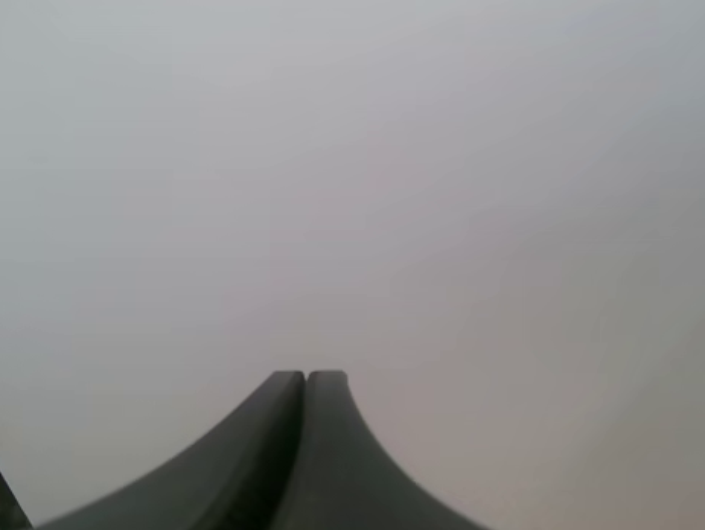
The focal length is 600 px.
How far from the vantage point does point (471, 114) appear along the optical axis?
471 millimetres

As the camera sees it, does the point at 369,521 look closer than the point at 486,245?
Yes

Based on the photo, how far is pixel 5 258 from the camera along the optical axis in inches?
21.02

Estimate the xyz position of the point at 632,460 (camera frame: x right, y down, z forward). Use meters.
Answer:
(0.260, 0.182, 0.536)

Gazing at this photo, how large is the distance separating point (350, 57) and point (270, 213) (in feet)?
0.472

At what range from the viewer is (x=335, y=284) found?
0.518 metres

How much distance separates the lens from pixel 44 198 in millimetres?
515

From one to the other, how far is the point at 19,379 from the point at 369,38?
448 mm

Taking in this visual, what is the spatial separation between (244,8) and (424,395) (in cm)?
36.0

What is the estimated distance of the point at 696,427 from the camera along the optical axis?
522mm

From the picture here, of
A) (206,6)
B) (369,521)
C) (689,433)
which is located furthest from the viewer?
(689,433)

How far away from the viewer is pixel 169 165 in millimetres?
499

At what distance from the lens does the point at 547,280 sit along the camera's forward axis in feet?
1.648

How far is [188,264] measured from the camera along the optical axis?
52.3 centimetres

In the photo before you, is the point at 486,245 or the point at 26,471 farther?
the point at 26,471

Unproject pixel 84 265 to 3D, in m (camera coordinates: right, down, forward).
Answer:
(-0.236, 0.001, 0.531)

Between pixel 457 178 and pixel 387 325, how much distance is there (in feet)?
0.464

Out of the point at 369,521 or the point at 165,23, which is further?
the point at 165,23

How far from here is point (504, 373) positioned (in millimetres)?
527

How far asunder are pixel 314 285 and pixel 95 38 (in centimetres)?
26.5

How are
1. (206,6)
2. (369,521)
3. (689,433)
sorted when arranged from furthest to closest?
(689,433) > (206,6) > (369,521)

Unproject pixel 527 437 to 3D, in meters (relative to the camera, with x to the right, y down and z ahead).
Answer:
(0.162, 0.160, 0.541)

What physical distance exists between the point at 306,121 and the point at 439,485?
0.357 metres
